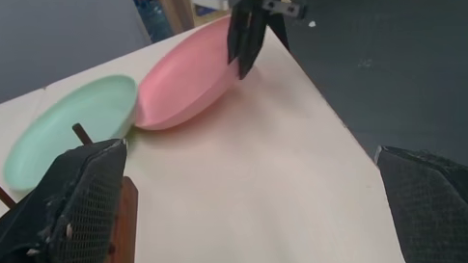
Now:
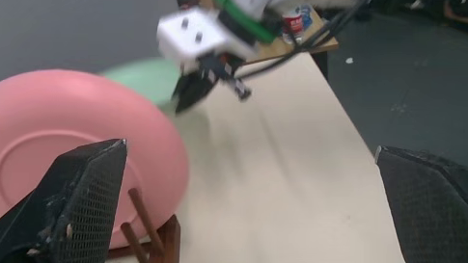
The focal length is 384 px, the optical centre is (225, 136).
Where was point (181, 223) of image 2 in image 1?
[139, 188]
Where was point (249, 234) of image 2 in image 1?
[207, 186]
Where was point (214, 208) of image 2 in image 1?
[171, 168]
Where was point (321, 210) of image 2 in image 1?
[278, 151]
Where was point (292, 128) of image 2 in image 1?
hidden
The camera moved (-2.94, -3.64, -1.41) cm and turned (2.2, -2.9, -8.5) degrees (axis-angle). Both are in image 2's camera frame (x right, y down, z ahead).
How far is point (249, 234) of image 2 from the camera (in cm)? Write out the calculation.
In image 1: (207, 186)
Lens distortion: small
Without the rotation = (207, 186) rotated by (-2.2, 2.9, 8.5) degrees = (218, 199)
Parallax in y = 199 - 234 = -35 px
Pixels from centre = 199 - 136 = 63 px
Depth = (focal length * move down - pixels from centre * move ahead) / parallax = (384 * (-3.64) - 63 * (-1.41)) / (-35) = (-1397.76 - (-88.83)) / (-35) = -1308.93 / (-35) = 37.4 cm
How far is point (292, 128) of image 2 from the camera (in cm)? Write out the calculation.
In image 1: hidden, so can't triangulate
Depth: about 48.4 cm
